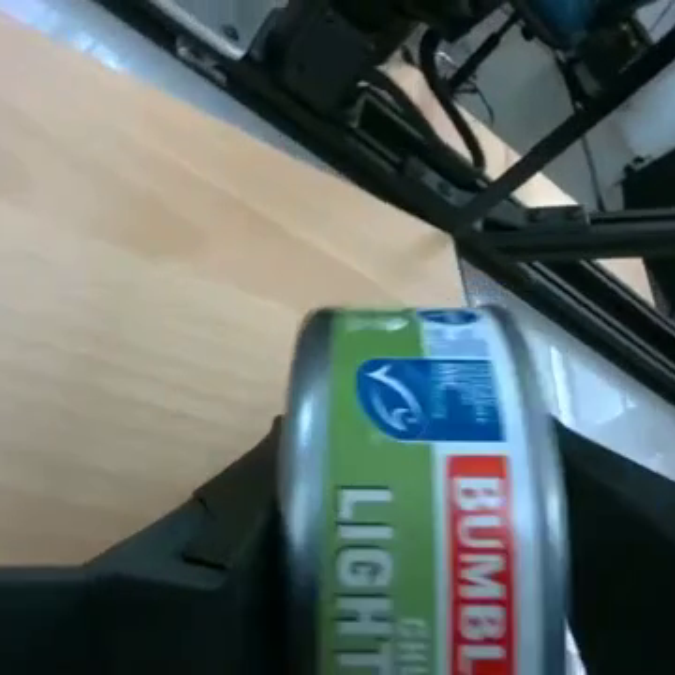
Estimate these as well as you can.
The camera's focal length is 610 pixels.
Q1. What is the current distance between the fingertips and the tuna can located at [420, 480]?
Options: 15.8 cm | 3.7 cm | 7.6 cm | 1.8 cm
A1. 3.7 cm

